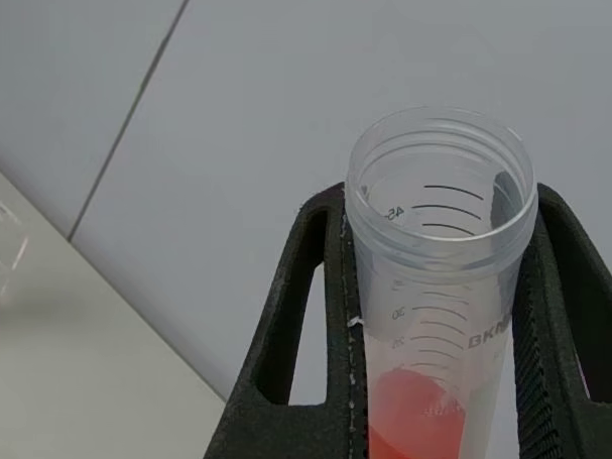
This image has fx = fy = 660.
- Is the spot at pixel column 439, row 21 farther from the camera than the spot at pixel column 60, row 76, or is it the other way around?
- the spot at pixel column 60, row 76
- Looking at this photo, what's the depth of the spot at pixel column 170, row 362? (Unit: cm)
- approx. 53.1 centimeters
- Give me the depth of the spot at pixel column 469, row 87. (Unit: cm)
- approx. 40.1 centimeters
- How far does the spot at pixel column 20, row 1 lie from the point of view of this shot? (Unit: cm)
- approx. 57.6 centimeters
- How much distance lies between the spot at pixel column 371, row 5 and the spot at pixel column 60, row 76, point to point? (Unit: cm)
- approx. 28.6 centimeters
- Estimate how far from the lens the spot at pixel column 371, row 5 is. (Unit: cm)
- approx. 42.4 centimeters
